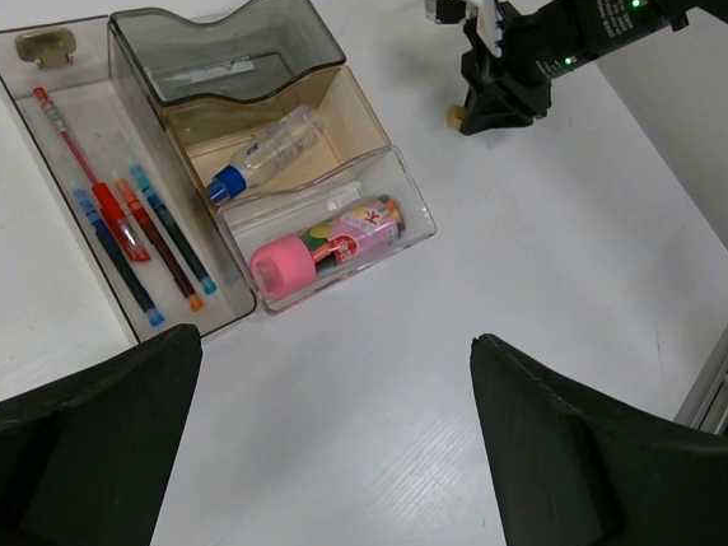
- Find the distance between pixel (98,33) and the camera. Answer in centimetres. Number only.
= 34.6
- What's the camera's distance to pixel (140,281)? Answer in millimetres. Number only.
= 355
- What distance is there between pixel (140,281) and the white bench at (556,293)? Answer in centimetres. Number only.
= 40.7
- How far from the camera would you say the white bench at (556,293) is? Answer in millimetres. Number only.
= 533
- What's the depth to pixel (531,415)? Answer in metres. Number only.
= 0.098
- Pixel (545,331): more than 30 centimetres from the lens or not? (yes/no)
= yes
